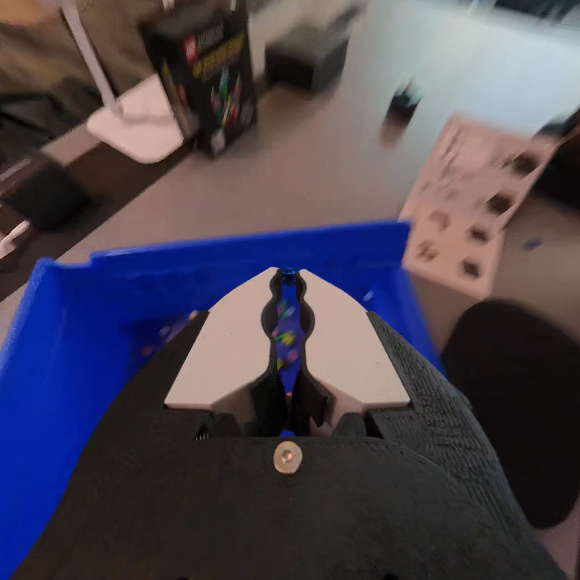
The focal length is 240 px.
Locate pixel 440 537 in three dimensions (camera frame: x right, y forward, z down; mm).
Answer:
(24, 40, 40)

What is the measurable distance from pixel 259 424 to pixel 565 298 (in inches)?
14.09

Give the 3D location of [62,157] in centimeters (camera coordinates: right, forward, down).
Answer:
(-34.3, 36.7, -19.9)

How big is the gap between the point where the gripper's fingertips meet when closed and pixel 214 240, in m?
0.074

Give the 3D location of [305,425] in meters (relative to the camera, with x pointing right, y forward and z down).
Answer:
(0.013, 0.208, 0.116)

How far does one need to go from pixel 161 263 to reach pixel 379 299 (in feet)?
0.694

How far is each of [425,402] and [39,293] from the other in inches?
9.25

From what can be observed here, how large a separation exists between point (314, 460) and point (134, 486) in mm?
34

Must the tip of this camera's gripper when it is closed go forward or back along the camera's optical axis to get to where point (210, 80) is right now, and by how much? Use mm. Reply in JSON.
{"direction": "forward", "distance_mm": 149}

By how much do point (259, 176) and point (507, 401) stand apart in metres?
0.380

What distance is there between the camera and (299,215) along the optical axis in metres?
0.323

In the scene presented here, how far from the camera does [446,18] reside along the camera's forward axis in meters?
0.542

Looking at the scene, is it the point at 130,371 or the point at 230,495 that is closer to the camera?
the point at 230,495

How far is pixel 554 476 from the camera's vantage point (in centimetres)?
19.4

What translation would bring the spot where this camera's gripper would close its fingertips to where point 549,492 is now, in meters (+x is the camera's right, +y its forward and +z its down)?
(0.202, 0.046, 0.167)

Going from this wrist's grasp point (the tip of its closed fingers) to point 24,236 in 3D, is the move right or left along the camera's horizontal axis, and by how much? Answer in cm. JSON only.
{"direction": "left", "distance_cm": 33.6}

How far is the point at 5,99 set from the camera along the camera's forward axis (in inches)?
53.52

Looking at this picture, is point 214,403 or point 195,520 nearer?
point 195,520

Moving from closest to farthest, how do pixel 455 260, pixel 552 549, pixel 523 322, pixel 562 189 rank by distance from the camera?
pixel 552 549 → pixel 523 322 → pixel 455 260 → pixel 562 189

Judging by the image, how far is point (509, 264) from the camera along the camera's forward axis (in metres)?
0.293

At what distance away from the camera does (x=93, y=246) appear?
0.992ft

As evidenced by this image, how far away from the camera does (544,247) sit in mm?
302

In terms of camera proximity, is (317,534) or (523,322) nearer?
(317,534)

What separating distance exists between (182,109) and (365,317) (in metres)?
0.367

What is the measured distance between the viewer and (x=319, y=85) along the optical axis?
41.9 cm

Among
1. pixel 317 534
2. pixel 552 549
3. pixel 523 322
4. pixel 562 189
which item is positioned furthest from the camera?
pixel 562 189

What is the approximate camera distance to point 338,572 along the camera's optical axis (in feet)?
0.120
